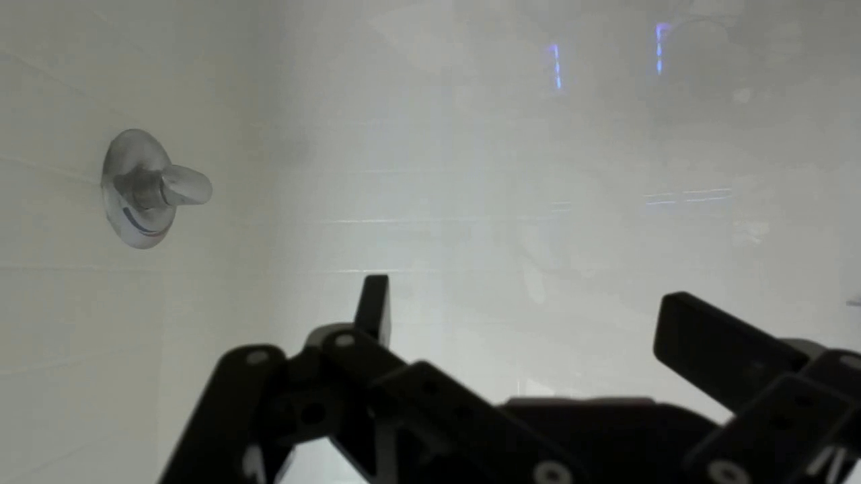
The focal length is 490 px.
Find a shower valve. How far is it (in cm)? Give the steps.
Pixel: (138, 188)
Endpoints: (109, 145), (174, 220)
Size in pixels = √((174 − 109)² + (220 − 145)²) = 99 px
Actual size ≈ 15.3 cm
Depth = focal length × actual size ÷ size in pixels = 490 × 15.3 ÷ 99 = 75.7 cm
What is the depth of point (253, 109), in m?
1.073
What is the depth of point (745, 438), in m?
0.077
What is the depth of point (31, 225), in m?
0.555
